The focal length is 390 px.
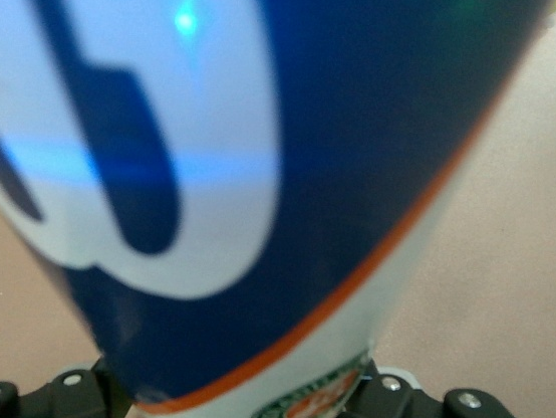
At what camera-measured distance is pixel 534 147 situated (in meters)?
0.327

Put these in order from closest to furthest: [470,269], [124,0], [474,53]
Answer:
[124,0]
[474,53]
[470,269]

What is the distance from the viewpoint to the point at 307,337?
0.064 metres

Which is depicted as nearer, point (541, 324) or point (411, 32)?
point (411, 32)

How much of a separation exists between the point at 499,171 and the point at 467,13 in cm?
26.2

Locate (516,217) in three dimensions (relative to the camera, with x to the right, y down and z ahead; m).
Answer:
(0.164, 0.006, 0.269)

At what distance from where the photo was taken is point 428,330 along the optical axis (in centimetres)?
20.8

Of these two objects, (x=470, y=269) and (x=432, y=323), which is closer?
(x=432, y=323)

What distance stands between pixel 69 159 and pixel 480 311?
227 millimetres

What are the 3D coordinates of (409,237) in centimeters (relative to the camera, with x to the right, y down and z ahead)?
(4.5, 1.0, 13.4)

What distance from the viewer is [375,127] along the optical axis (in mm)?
55

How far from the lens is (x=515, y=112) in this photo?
1.187 ft

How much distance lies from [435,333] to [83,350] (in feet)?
0.585

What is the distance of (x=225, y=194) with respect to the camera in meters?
0.051

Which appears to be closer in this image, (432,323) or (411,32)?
(411,32)

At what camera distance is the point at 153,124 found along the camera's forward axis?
0.047 metres

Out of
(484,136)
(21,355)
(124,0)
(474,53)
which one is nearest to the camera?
(124,0)

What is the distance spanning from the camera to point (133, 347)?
2.55 inches

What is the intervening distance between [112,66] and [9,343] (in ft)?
0.642

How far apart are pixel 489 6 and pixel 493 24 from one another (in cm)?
1.2

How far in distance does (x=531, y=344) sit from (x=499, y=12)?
6.71 inches

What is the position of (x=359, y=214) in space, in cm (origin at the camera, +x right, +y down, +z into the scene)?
(1.3, 0.1, 6.0)

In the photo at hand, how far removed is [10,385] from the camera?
4.11 inches
